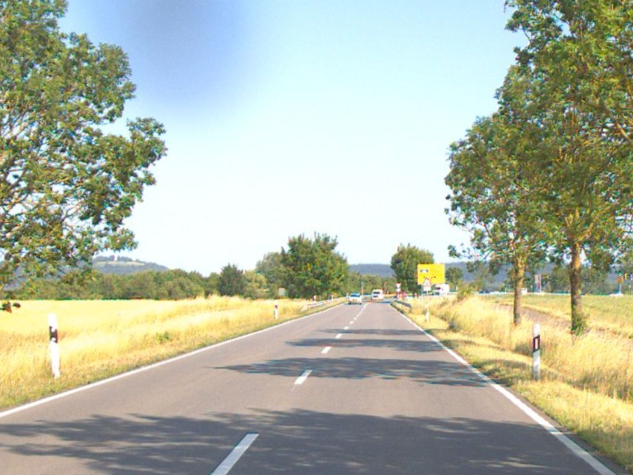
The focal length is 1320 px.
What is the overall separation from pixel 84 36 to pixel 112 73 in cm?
230

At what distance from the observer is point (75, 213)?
29.3 meters

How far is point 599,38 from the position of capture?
2055 cm

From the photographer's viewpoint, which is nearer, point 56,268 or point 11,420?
point 11,420

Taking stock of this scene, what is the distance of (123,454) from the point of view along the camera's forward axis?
1265 centimetres

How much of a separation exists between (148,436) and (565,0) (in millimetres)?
9873

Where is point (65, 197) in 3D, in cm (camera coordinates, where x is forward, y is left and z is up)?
(2824, 525, 78)

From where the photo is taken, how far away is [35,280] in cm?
2580

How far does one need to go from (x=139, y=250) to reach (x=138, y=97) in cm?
327

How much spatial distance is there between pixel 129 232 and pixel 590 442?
52.9 feet

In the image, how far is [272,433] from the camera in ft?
47.6

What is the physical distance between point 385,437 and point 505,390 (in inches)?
278

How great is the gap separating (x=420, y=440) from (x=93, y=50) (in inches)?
688

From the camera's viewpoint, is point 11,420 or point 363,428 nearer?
point 363,428

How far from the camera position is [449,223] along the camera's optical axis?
49.7 meters

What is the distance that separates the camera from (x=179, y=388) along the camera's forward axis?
21.2 m

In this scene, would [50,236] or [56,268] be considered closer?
[56,268]

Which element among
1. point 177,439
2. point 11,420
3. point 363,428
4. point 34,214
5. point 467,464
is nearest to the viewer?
point 467,464

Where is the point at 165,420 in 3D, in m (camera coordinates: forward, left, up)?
(15.91, 1.80, -2.10)

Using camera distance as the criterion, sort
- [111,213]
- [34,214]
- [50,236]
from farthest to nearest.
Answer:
1. [50,236]
2. [111,213]
3. [34,214]

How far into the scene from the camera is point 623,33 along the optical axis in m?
20.9

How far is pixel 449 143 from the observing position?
3512 centimetres

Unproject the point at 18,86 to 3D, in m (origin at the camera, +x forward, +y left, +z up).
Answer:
(25.61, 5.64, 2.72)
